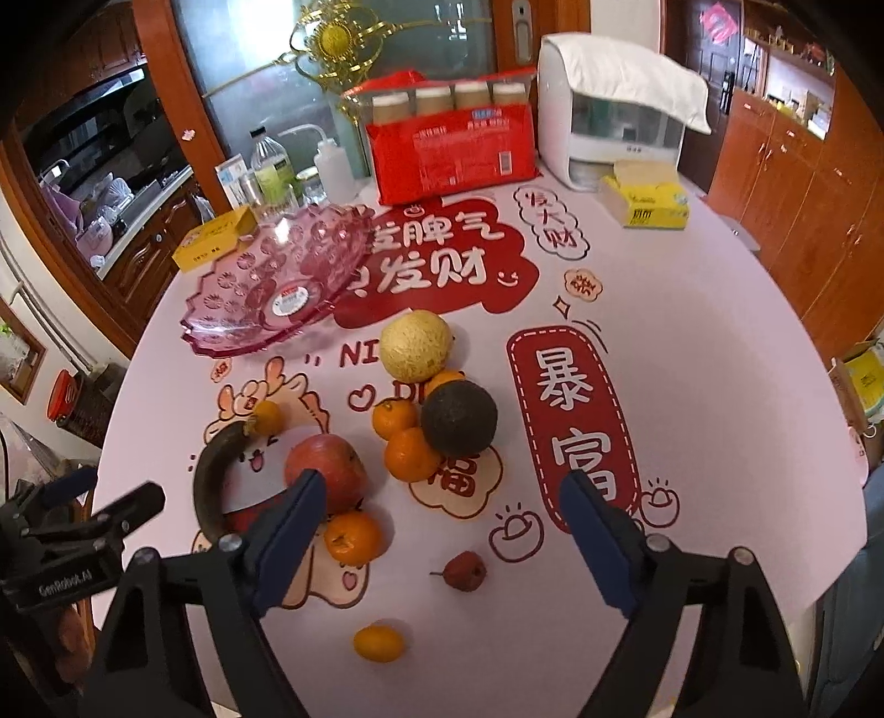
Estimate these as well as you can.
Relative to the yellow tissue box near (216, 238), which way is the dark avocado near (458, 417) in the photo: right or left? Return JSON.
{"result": "right"}
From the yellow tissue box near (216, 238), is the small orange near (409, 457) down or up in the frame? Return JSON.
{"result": "down"}
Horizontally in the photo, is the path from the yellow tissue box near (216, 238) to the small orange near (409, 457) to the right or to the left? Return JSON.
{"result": "right"}
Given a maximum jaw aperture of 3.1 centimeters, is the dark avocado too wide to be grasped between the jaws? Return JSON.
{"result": true}
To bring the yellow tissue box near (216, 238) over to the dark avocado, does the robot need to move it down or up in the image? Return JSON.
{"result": "down"}
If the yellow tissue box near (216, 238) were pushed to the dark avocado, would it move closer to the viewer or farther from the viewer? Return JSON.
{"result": "closer"}
